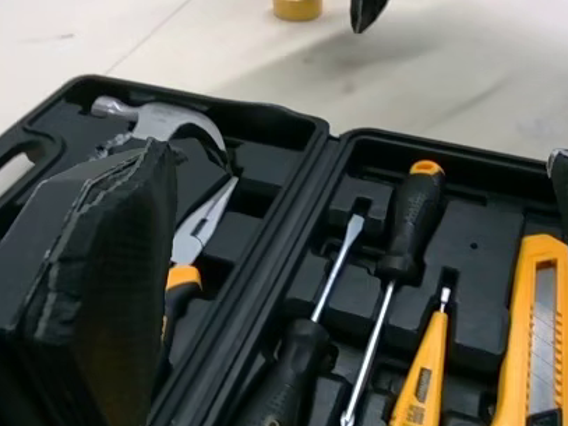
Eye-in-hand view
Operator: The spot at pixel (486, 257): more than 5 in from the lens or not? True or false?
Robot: True.
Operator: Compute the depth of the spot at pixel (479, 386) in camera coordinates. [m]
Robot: The camera is 0.222 m from the spot at pixel (479, 386).
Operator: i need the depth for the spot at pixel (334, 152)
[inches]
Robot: The spot at pixel (334, 152) sits about 12.4 in away.
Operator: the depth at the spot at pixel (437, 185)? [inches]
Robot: Roughly 11.4 in.
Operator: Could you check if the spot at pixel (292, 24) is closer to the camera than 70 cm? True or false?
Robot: True.
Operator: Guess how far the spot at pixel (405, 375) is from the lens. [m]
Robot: Maybe 0.231 m.
